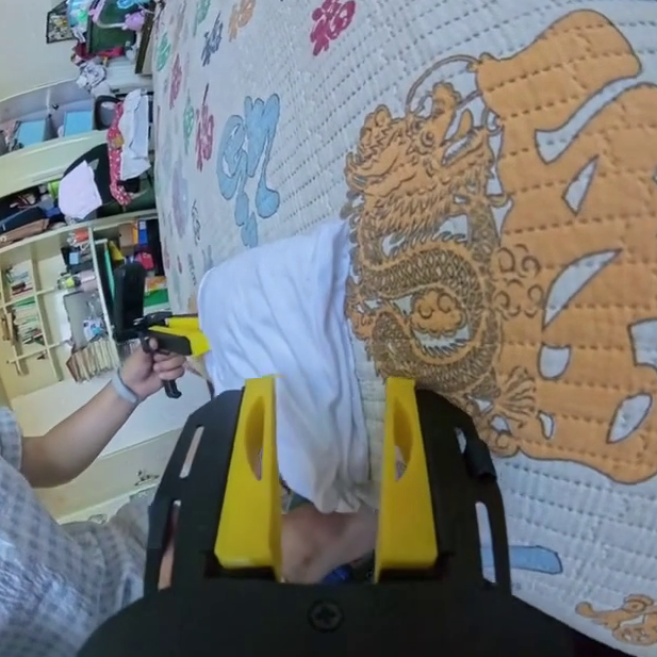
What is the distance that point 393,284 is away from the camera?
5.56 inches

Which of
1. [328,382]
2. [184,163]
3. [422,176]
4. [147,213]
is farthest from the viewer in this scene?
[147,213]

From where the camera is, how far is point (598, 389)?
2.79 inches

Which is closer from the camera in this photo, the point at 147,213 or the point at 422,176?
the point at 422,176

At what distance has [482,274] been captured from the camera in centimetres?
10.1

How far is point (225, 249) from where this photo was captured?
343 mm

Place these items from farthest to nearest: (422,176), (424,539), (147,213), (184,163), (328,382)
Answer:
1. (147,213)
2. (184,163)
3. (328,382)
4. (422,176)
5. (424,539)

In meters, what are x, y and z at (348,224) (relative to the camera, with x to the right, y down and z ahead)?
(0.011, -0.057, 0.159)

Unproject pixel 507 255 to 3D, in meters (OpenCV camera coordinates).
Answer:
(0.060, -0.027, 0.092)

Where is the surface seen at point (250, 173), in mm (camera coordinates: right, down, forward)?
(-67, -138, 244)

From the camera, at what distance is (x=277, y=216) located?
0.222 meters

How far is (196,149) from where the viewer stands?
38.7 cm

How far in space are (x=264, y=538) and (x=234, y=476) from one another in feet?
0.066

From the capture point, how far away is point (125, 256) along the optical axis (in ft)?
7.751

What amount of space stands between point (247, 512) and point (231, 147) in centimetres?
32.0

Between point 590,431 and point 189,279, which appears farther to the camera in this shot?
point 189,279

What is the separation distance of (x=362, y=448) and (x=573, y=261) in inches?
6.14

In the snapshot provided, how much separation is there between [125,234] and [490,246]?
9.498 ft

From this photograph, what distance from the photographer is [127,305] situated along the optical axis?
379mm

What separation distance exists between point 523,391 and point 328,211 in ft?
0.453

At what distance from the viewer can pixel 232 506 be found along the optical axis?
0.204ft

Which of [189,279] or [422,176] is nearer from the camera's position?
[422,176]

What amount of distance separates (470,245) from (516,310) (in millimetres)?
29
